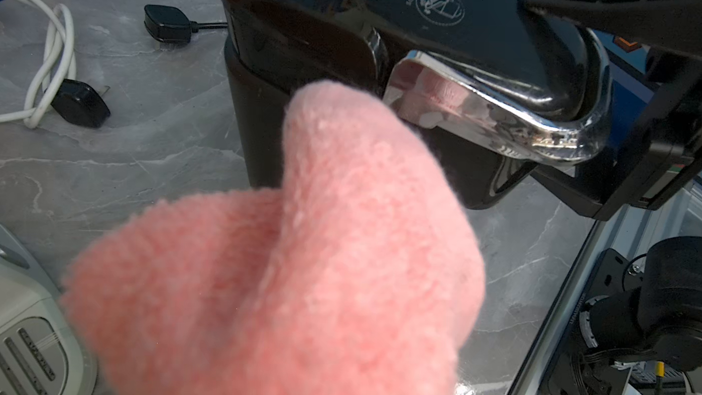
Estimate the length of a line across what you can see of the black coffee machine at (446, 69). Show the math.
True size ≈ 20.0 cm
Endpoints: (227, 69), (608, 69)
Size in pixels = 608 − 227 = 381 px
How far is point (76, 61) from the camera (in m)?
0.39
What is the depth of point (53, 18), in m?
0.35
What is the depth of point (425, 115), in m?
0.16
